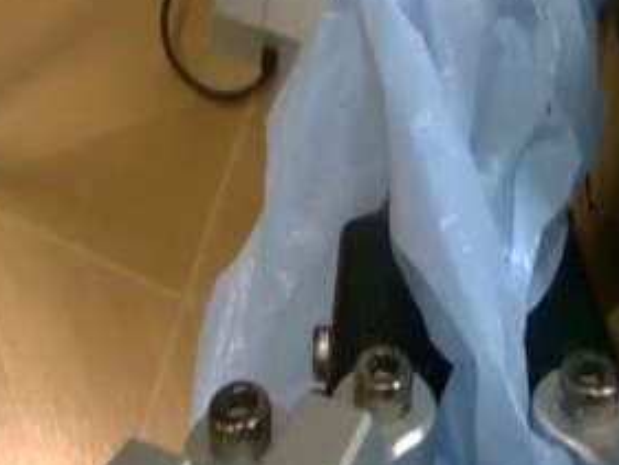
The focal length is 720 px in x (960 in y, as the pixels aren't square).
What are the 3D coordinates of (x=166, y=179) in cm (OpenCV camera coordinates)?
(-12.8, -3.7, 66.9)

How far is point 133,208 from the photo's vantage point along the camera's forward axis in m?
0.654

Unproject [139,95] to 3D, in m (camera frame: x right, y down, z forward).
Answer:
(-0.157, -0.097, 0.692)

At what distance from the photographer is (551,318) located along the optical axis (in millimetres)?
101

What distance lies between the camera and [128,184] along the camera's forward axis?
66.1 cm

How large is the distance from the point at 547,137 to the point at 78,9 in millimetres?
680

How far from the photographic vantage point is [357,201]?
0.378 feet

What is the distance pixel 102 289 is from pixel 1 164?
0.405ft

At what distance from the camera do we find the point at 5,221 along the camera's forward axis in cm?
63.0

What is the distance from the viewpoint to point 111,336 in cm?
61.4

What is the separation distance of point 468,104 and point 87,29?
668mm

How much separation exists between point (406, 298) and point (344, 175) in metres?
0.021

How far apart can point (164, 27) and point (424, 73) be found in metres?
0.637

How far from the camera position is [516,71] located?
3.77 inches

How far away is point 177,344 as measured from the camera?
2.035 ft

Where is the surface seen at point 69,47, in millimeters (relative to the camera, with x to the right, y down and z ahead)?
(-224, -132, 696)

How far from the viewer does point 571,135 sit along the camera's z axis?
3.98 inches

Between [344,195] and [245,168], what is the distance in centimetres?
57.5
